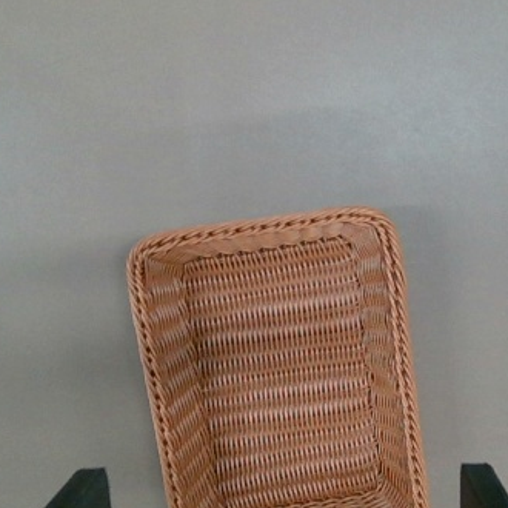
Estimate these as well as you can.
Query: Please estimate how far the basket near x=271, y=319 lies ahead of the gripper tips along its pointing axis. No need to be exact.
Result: Roughly 17 inches ahead of the tips.
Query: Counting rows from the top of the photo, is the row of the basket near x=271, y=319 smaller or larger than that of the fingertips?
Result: The row number is smaller for the basket near x=271, y=319.
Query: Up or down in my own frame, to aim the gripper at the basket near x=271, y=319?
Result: It's down in the gripper's frame.
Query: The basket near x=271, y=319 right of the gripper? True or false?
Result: False.
